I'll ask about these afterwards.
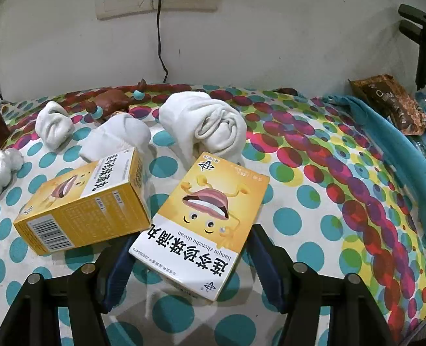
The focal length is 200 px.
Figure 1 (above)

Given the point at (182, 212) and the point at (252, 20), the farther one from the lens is the point at (252, 20).
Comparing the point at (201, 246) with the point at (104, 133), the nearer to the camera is the point at (201, 246).
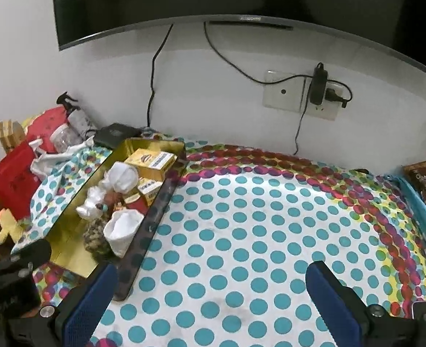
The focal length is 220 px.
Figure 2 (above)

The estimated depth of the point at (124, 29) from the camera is 36.5 cm.
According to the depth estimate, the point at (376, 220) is 36.1 cm from the camera.
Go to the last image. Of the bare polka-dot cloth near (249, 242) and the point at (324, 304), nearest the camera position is the point at (324, 304).
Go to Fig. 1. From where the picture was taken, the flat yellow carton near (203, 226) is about 10.2 cm away.
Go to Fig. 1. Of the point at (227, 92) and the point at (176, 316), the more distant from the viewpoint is the point at (227, 92).
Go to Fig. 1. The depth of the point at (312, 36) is 21.8 cm.
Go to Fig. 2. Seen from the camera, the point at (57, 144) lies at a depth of 52.4 cm.
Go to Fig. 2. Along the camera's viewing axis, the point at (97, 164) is 50.7 cm out.
